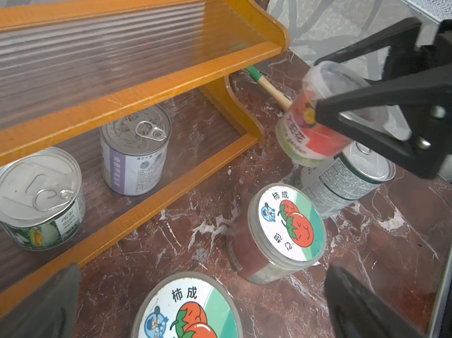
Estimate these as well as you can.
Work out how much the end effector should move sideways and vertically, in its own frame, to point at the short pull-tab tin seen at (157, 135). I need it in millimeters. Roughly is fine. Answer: left: 45, then down: 31
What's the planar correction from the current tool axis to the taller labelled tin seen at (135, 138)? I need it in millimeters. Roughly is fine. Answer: left: 66, then down: 29
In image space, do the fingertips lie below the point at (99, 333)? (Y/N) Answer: N
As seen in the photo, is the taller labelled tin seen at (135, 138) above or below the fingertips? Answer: above
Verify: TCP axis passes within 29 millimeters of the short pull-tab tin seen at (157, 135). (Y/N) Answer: N
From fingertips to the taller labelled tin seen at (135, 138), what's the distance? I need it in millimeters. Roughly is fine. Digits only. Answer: 184
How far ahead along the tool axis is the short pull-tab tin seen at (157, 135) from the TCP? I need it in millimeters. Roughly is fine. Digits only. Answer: 178
